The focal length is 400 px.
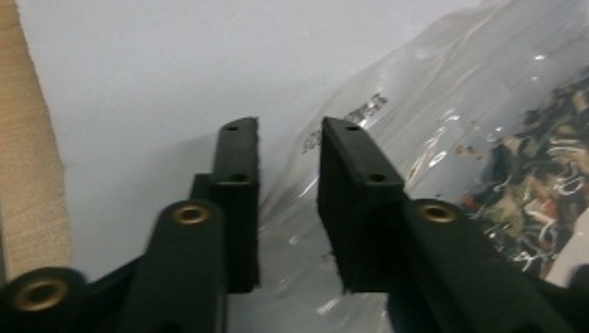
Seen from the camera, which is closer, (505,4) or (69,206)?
(69,206)

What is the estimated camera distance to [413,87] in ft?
0.421

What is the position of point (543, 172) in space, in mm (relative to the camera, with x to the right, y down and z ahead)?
(66, 2, 112)

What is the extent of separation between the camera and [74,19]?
113 mm

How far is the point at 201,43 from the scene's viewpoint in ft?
0.399

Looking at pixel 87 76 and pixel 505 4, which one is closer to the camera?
pixel 87 76

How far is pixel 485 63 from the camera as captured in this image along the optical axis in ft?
0.471

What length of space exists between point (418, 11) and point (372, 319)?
121 mm

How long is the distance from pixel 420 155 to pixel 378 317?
0.140ft

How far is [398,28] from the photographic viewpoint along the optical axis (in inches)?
5.94

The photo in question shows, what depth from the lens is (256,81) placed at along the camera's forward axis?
121 mm

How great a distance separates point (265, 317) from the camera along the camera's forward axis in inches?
3.26

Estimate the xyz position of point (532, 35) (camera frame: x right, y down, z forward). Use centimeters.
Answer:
(9.1, -5.0, 16.1)

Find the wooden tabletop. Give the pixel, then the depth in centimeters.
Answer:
(21, 135), 10.5 centimeters

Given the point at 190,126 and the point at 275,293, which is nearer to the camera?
the point at 275,293

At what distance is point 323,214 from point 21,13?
0.106m

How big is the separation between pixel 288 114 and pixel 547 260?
72 mm

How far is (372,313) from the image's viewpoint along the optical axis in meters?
0.089
